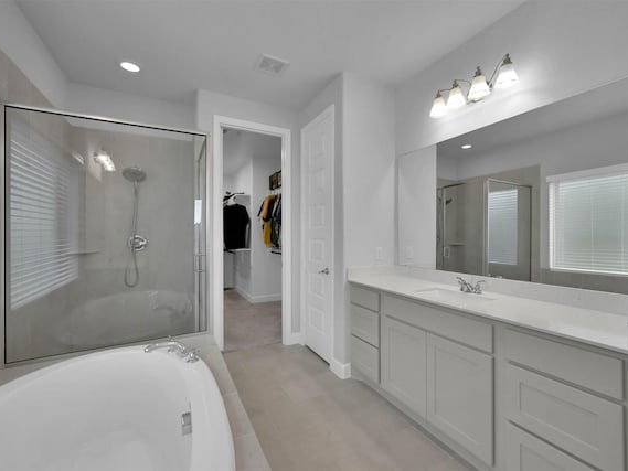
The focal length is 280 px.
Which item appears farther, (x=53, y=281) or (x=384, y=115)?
(x=384, y=115)

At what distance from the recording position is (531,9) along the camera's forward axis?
60.5 inches

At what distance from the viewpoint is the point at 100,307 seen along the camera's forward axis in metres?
2.10

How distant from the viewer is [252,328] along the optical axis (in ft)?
11.6

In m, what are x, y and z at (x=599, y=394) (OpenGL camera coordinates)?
(0.98, -0.54, -0.93)

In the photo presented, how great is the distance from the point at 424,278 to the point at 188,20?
2448 millimetres

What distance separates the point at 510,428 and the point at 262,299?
4042 mm

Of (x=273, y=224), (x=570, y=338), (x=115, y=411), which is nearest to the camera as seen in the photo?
(x=570, y=338)

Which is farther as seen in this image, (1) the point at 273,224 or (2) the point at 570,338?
(1) the point at 273,224

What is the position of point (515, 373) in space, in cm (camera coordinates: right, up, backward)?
(86, -59, -117)

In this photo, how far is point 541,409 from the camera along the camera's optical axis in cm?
108

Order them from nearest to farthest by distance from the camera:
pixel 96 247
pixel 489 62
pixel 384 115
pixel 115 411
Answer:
pixel 115 411, pixel 489 62, pixel 96 247, pixel 384 115

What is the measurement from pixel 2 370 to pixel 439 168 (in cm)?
296

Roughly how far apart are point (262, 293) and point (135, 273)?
2.77m

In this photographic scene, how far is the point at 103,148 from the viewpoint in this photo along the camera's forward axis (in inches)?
82.5

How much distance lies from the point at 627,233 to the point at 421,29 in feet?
5.34

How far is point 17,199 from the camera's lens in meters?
1.70

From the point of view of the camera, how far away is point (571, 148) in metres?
1.42

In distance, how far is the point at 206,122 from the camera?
2.68 meters

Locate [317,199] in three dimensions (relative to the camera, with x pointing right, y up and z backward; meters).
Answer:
(0.04, 0.35, -2.73)

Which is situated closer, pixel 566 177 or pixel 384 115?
pixel 566 177

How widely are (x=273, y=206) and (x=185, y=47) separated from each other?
2.36m

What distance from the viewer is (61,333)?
1.93 m
